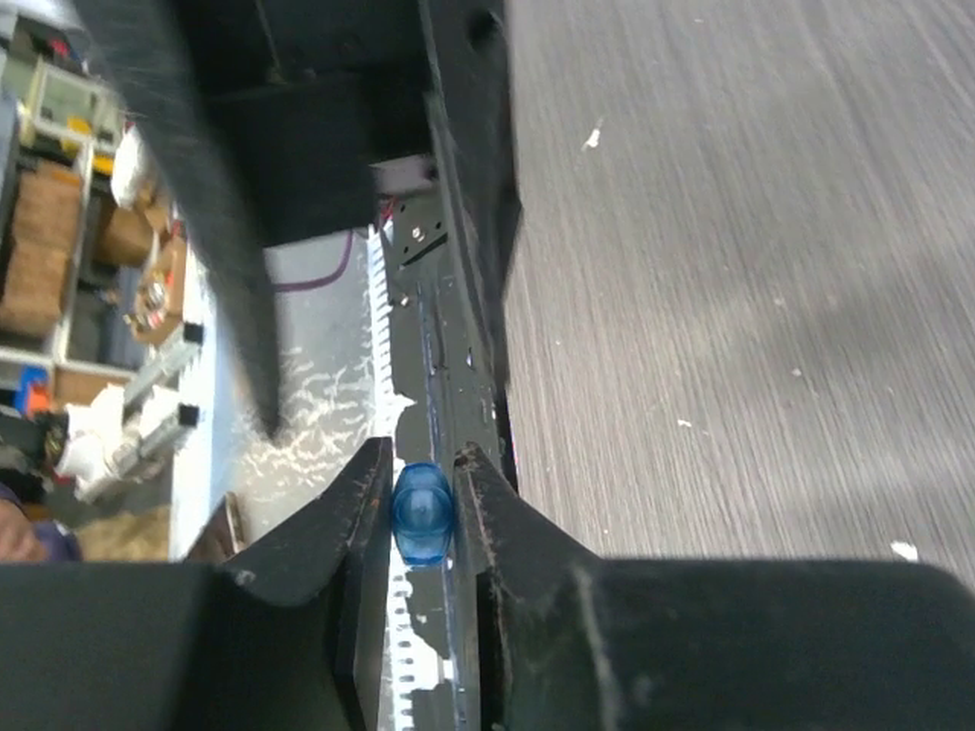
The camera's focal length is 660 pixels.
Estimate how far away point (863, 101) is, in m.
0.288
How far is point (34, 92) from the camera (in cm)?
376.8
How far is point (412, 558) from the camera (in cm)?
12.8
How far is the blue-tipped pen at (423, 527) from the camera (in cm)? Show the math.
Real span ~ 2.0 cm
Endpoints: (423, 463), (423, 565)
Span in pixels = 565 - 463 = 102 px
Depth = focal length * real span / span in pixels = 660 * 2.0 / 102 = 12.9 cm
